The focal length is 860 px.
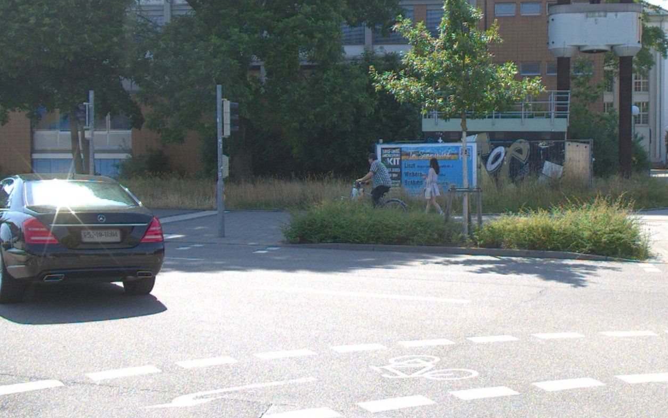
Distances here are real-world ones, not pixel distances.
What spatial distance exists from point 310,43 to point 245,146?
6966 millimetres

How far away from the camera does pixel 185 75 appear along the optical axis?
28.9 m

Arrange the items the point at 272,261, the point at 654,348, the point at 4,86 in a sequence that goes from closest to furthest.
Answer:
the point at 654,348 → the point at 272,261 → the point at 4,86

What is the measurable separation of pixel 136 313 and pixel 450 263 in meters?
7.00

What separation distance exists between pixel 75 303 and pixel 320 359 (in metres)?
4.34

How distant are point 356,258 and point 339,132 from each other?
20.5 m

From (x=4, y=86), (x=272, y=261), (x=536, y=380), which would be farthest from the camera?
(x=4, y=86)

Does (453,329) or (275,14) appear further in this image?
(275,14)

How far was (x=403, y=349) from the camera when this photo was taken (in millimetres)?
7726

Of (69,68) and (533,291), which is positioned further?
(69,68)

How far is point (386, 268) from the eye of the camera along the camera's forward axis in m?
14.6

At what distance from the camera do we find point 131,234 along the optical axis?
9.96 m

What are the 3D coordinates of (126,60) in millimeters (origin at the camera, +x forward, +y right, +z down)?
(28627, -6770, -4638)

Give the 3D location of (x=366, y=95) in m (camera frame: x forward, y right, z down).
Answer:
(30.72, 1.15, -3.87)

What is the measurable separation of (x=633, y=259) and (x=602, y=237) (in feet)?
2.61

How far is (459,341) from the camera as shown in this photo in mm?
8009

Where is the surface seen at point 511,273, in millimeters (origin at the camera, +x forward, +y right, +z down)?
(13806, 2865, 989)

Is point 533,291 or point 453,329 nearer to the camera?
point 453,329

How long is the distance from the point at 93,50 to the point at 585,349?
24.1m

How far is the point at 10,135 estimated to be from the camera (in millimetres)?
47739

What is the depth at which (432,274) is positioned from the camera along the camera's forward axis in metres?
13.6

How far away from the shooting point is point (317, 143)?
3758 cm

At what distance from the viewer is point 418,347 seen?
25.3 ft
